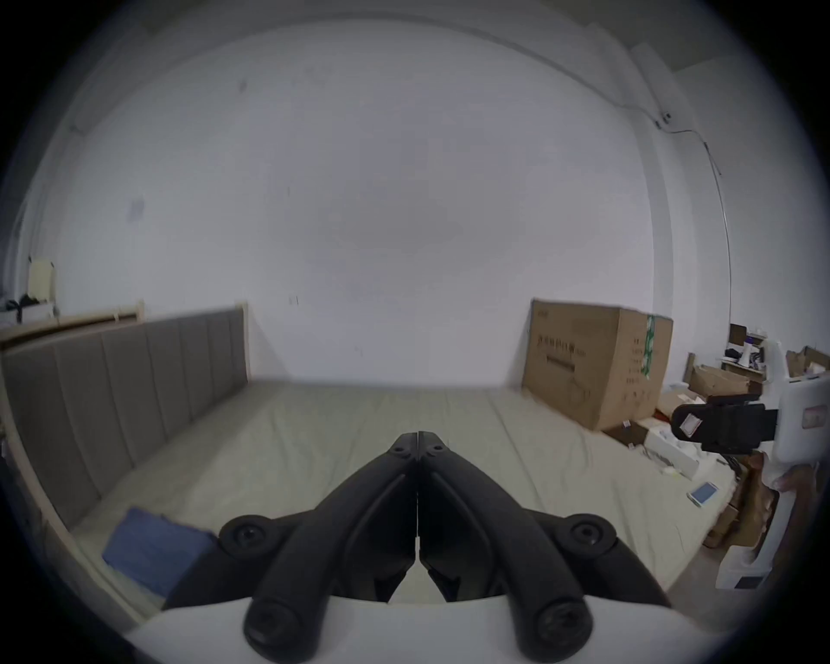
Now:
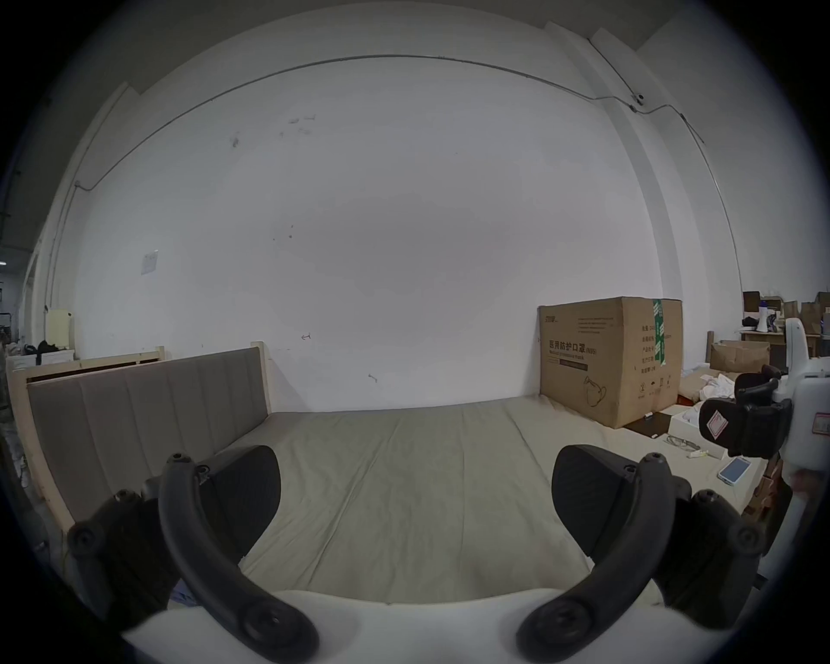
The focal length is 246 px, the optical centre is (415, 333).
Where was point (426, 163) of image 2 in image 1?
[441, 138]
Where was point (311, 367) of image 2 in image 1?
[296, 334]
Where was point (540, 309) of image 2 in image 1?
[533, 302]
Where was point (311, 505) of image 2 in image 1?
[296, 486]
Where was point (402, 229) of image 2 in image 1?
[407, 201]
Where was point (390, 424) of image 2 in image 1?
[374, 401]
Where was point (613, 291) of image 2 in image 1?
[609, 299]
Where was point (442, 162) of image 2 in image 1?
[459, 140]
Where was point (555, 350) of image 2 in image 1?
[543, 345]
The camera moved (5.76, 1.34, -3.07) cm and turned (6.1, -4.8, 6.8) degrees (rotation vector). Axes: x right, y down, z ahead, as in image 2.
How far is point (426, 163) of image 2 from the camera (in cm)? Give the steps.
Same point in image 1: (441, 138)
Lens distortion: too large to triangulate
Depth by eye ≈ 120.0 cm
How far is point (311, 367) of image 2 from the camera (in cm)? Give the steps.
Same point in image 1: (296, 334)
Lens distortion: too large to triangulate
Depth by eye ≈ 118.3 cm
